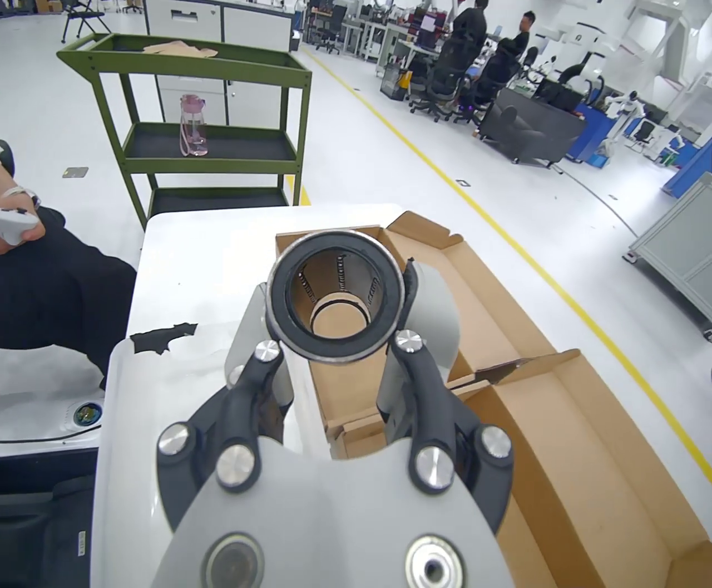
estimated depth of the spot at pixel x=511, y=11 ... 3.59 metres
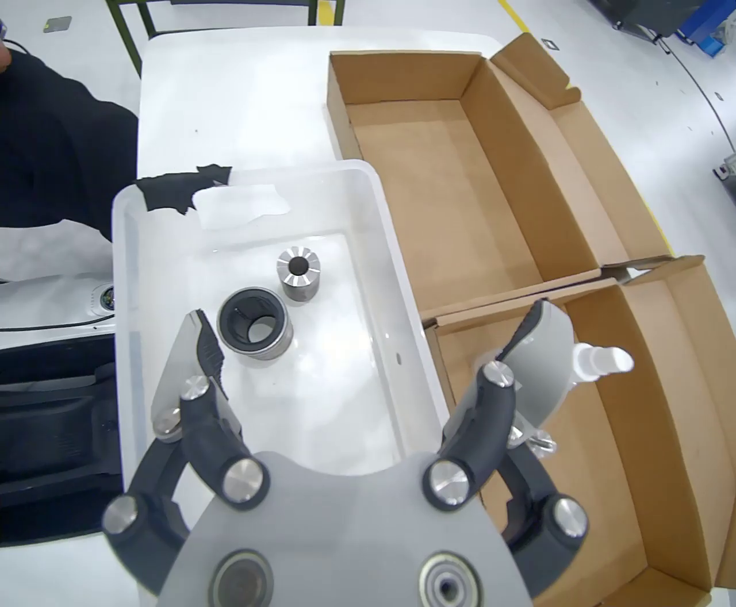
estimated depth of the white spray bottle at x=598, y=362 ... 0.16 metres
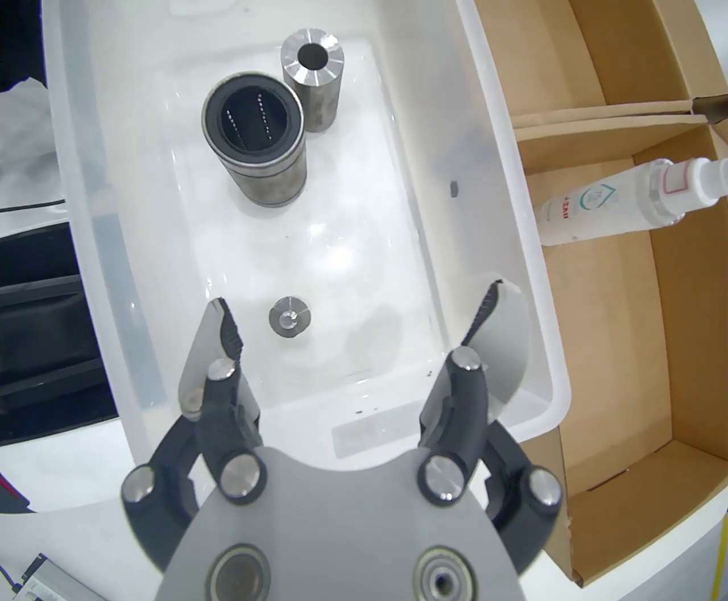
estimated depth of the spot at pixel x=219, y=124 ... 0.14 metres
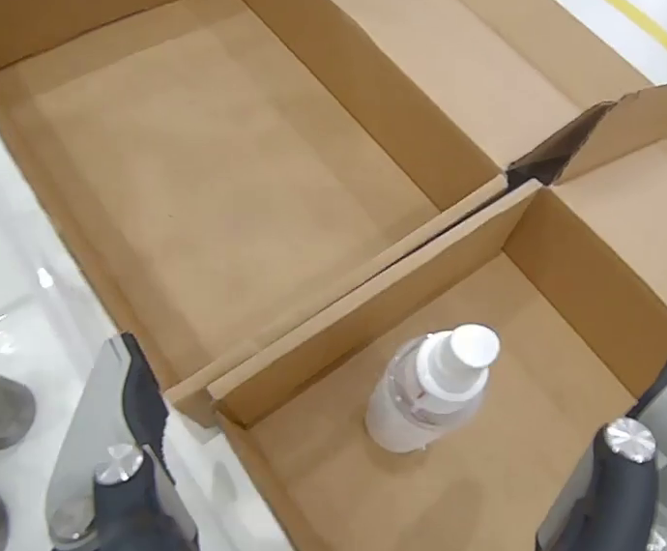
estimated depth of the bottle at x=425, y=391 ... 0.15 metres
